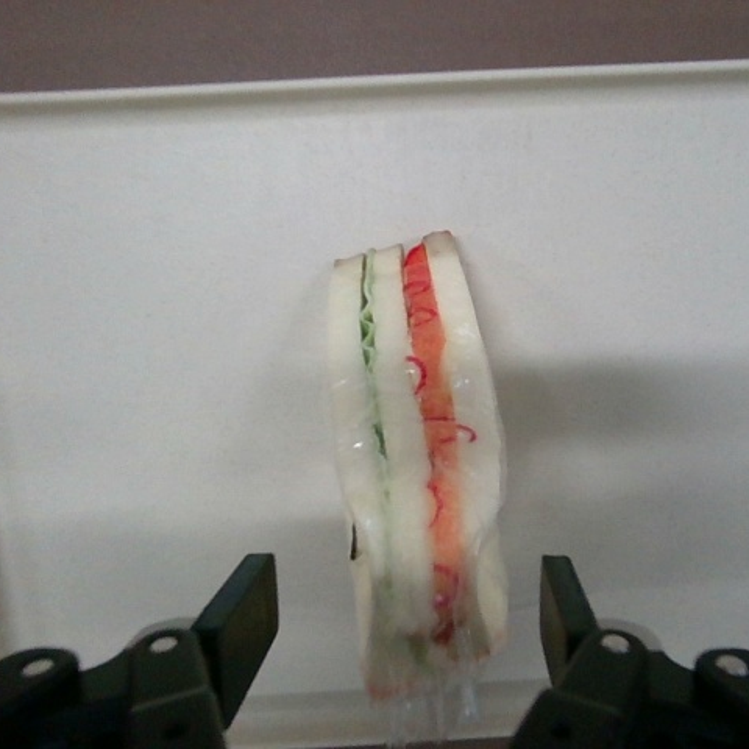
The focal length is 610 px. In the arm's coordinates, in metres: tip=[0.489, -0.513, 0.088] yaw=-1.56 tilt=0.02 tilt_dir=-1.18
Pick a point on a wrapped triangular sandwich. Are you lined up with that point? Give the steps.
Wrapped triangular sandwich: pixel (417, 470)
Going straight down, the gripper lands at: (412, 572)
Gap right in the picture ≈ 0.001 m
Gap up in the picture ≈ 0.025 m
Picture right, in the arm's axes = (cos(yaw), sin(yaw)) = (cos(-1.56), sin(-1.56)) = (0.011, -1.000)
Picture up, in the arm's axes = (-sin(yaw), cos(yaw)) = (1.000, 0.011)
Move = gap right × picture right + gap up × picture up = 0.001 × (0.011, -1.000) + 0.025 × (1.000, 0.011) = (0.025, -0.001) m
Target = tip + move = (0.489, -0.513) + (0.025, -0.001) = (0.514, -0.514) m
Distance to move = √(0.025² + (-0.001)²) = 0.025 m
Lined up (within 0.02 m)? 0.025 ≥ 0.02, so no
